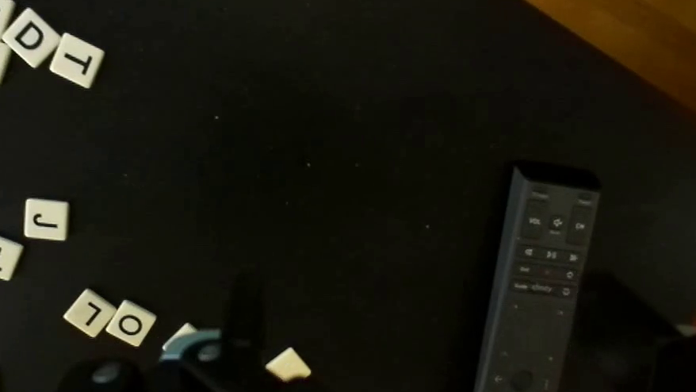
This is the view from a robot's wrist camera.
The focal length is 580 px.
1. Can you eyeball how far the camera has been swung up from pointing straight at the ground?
16°.
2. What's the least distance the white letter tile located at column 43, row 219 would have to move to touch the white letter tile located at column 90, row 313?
0.029 metres.
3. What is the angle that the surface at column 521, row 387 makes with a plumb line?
87°.
